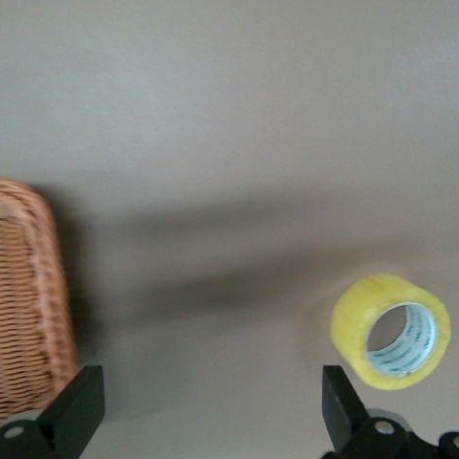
- Which way should the brown basket @ (1, 348) slide to reach the farther side edge of the photo, left or right?
= right
- If you covered the half of the photo that does show the tape, which half would stay visible, right or left?
= left
